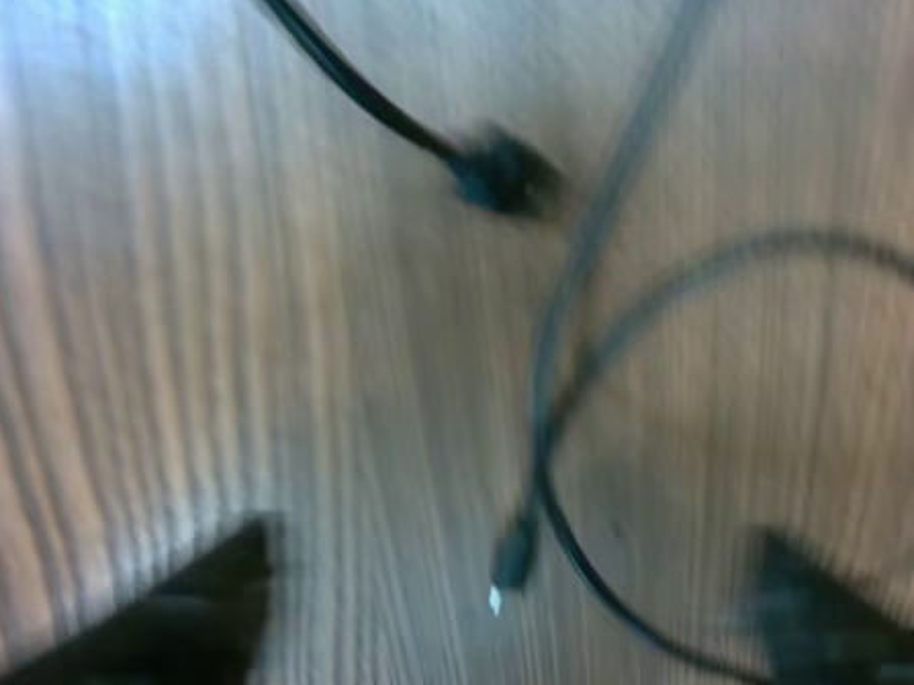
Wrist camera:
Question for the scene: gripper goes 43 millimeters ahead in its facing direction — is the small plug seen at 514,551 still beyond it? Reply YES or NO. YES.
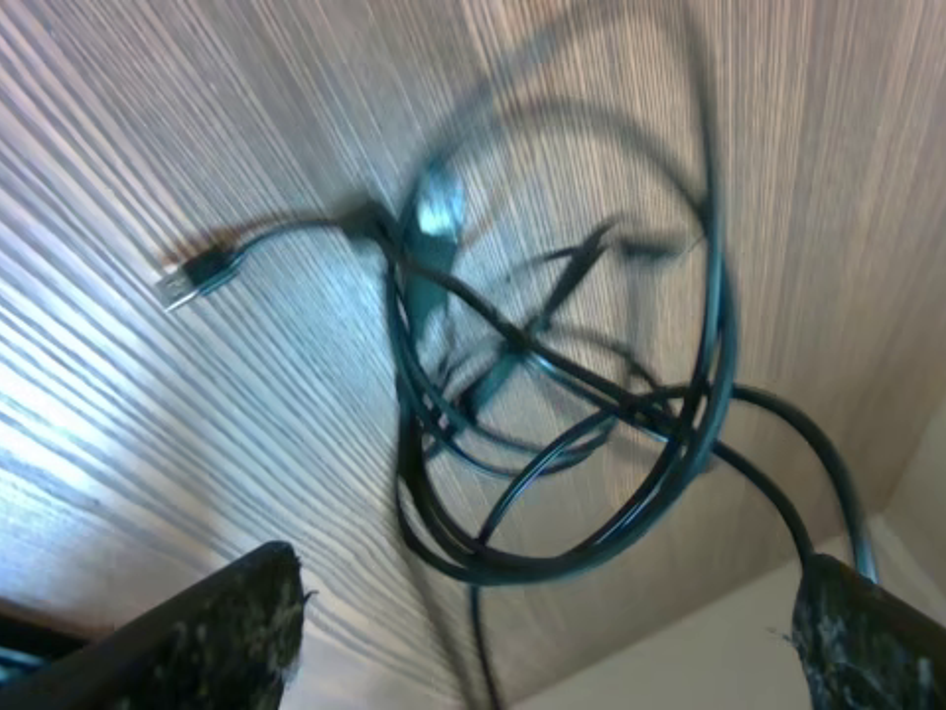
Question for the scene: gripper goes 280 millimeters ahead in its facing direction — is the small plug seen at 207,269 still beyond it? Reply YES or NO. NO.
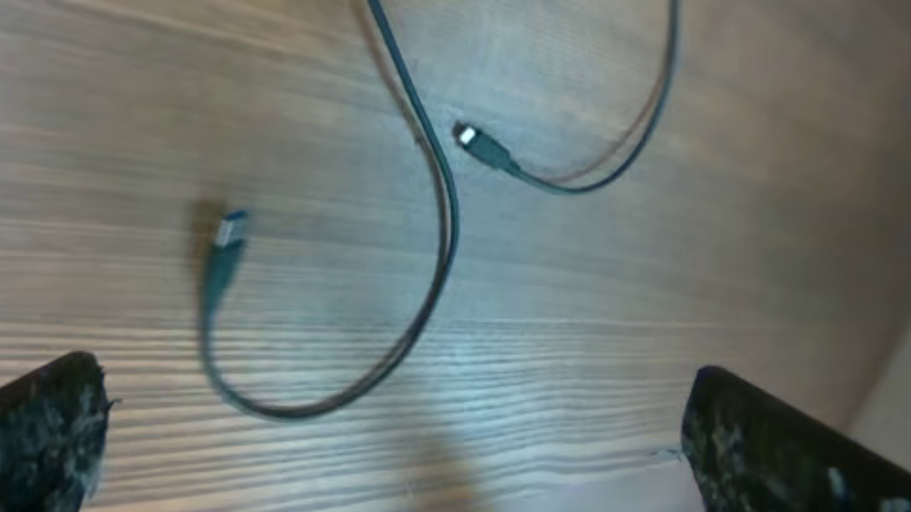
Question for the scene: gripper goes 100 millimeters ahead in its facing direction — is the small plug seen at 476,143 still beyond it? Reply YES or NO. YES.
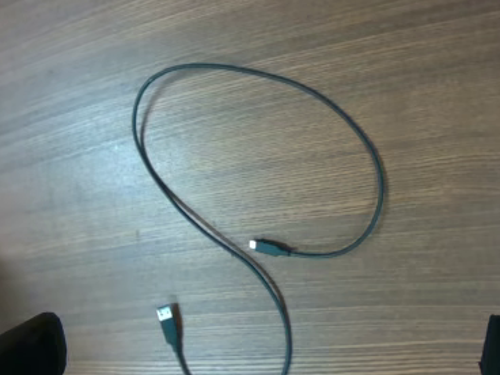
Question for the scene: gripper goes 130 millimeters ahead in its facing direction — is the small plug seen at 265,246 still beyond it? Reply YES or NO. YES.
